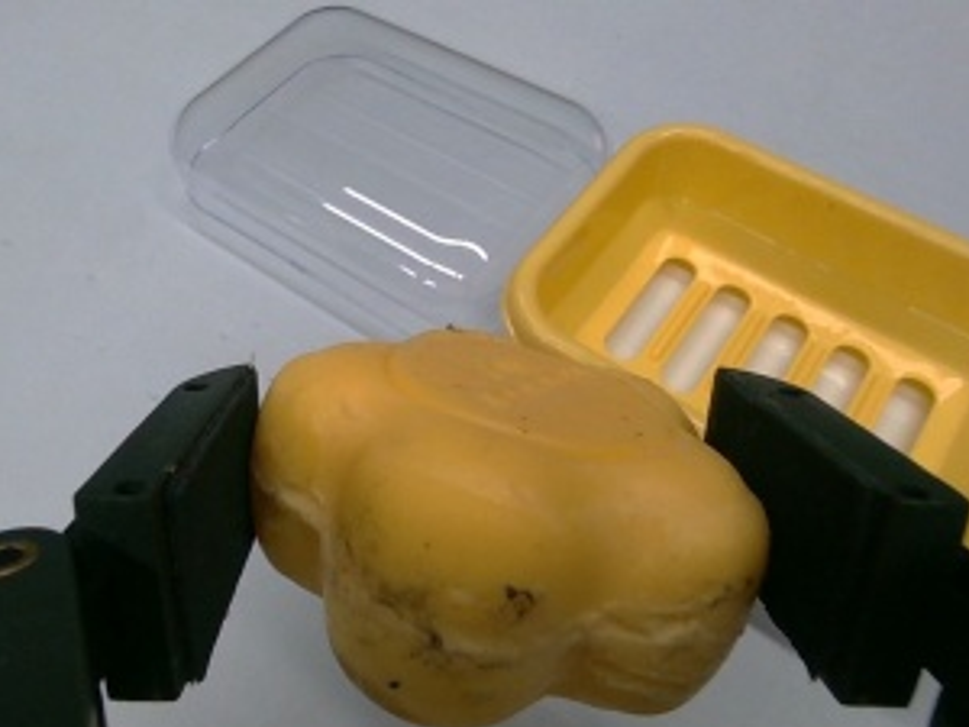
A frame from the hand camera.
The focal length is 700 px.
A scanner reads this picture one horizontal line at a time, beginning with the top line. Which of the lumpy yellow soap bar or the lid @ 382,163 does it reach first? The lid
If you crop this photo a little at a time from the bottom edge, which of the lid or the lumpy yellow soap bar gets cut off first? The lumpy yellow soap bar
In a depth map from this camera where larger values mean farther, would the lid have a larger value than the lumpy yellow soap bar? Yes
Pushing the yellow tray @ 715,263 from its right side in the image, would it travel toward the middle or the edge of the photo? The middle
